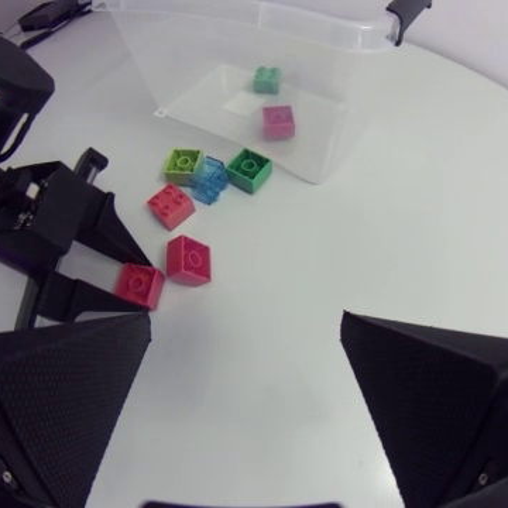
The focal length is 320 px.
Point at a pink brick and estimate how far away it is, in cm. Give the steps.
Pixel: (188, 263)
Endpoints: (189, 239), (189, 285)
Size in pixels = 285 - 239 = 46 px
Physical size: about 3.7 cm
Distance = focal length * physical size / size in pixels = 320 * 3.7 / 46 = 25.7 cm
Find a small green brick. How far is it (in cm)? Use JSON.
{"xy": [251, 167], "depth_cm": 30.2}
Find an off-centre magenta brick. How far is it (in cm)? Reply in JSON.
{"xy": [138, 287], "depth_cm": 24.7}
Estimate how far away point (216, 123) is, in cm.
32.6
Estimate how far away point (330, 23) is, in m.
0.138
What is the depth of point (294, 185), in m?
0.306
